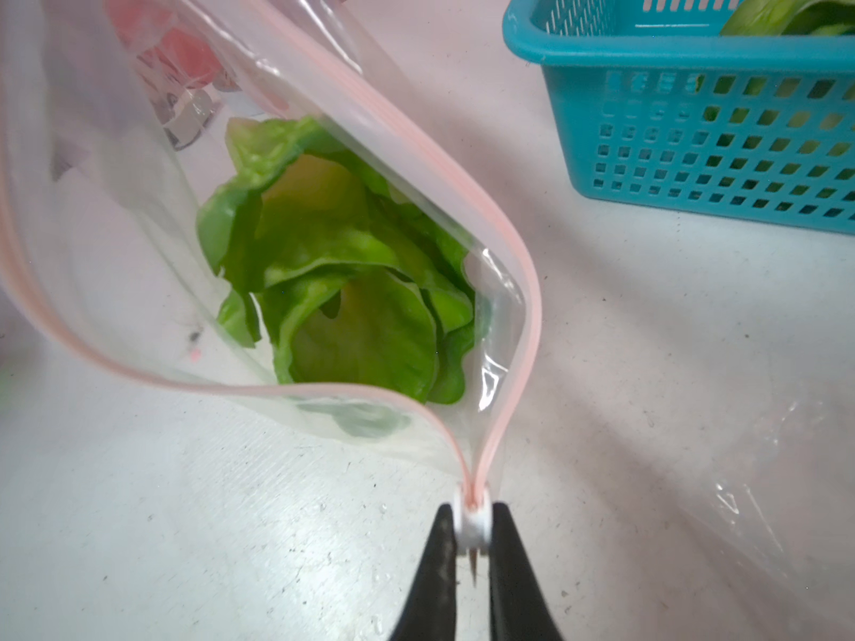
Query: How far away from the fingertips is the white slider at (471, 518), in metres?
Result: Around 0.010 metres.
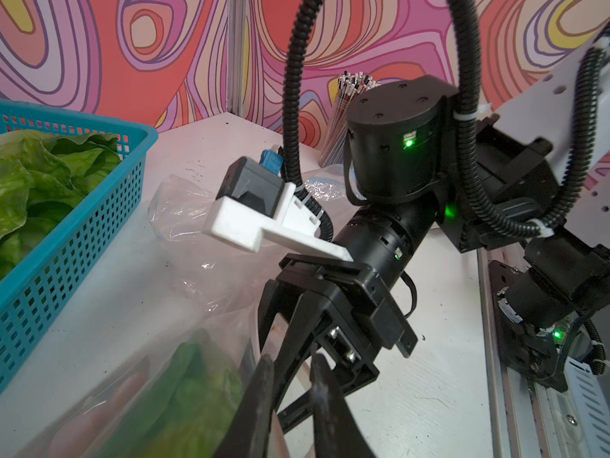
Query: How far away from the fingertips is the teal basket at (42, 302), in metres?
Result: Around 0.260 metres.
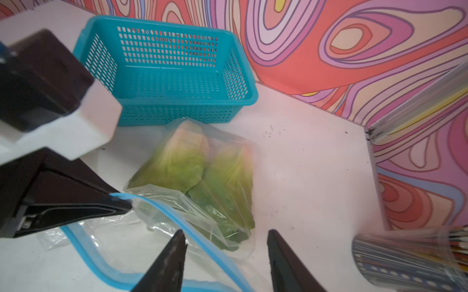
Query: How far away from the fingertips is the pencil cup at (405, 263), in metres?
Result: Around 0.344 metres.
